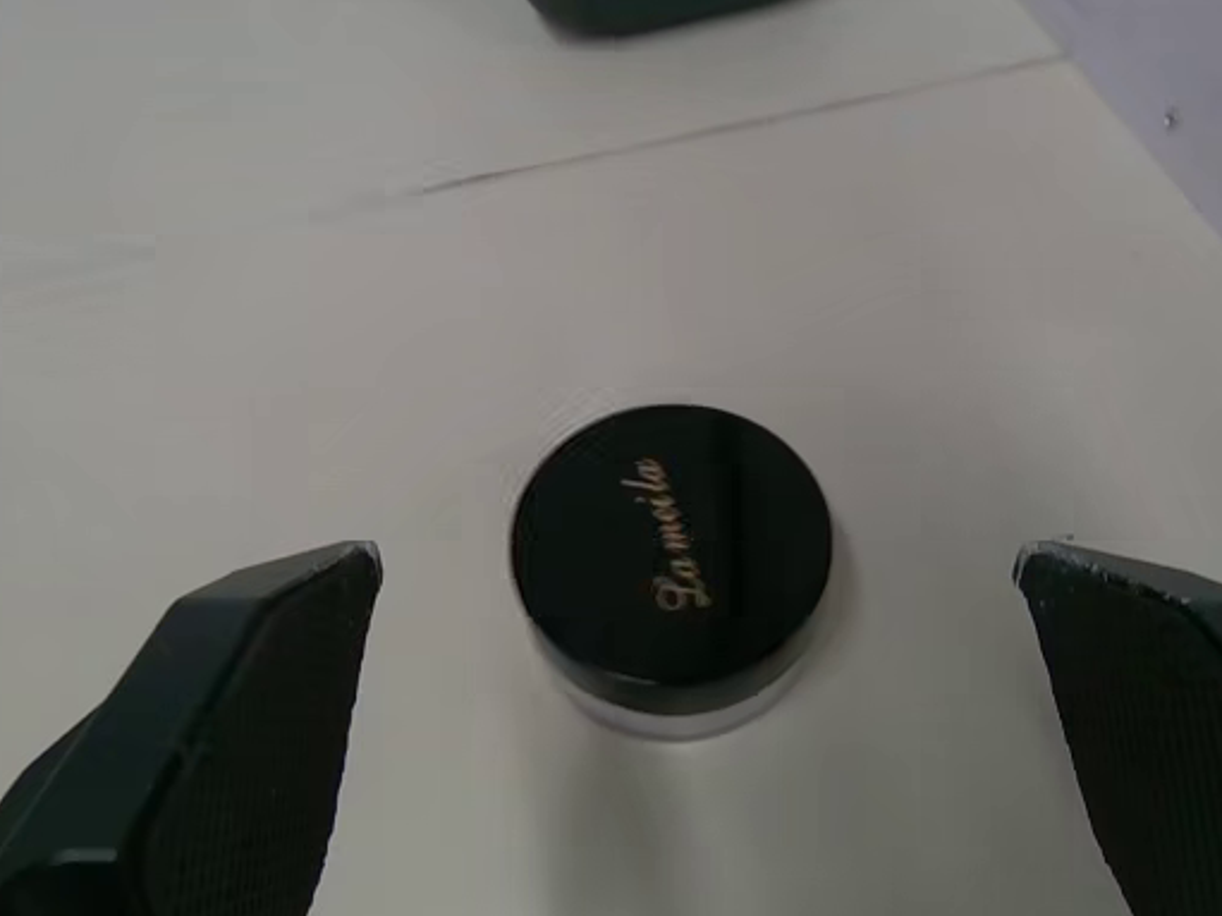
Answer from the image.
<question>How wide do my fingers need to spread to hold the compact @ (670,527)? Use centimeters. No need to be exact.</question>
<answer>About 5 cm.</answer>
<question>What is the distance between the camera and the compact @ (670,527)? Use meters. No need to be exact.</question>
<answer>About 0.16 m.</answer>
